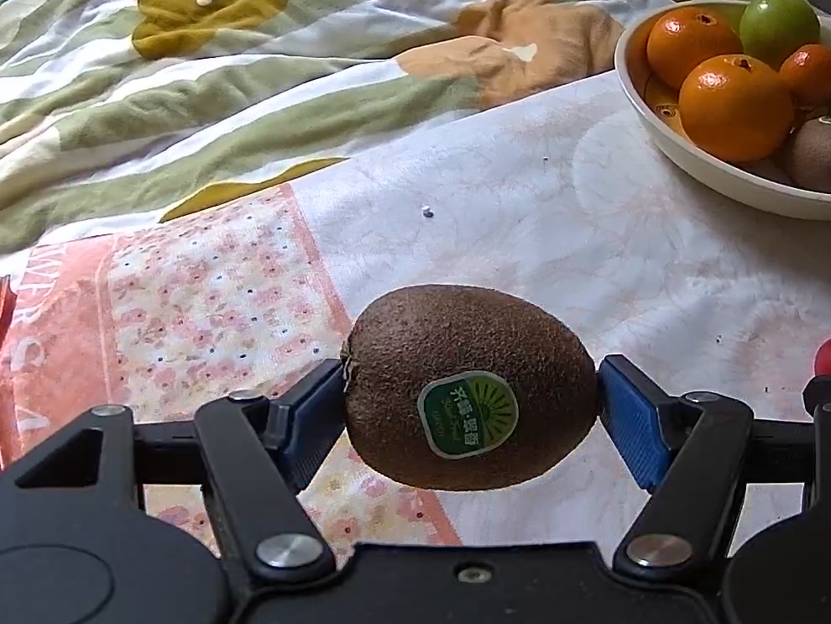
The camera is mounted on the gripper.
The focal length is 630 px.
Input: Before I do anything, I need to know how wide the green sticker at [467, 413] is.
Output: 0.8 inches.
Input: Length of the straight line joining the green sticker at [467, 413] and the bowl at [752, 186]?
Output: 7.8 inches.
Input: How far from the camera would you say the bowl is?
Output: 10.4 inches.
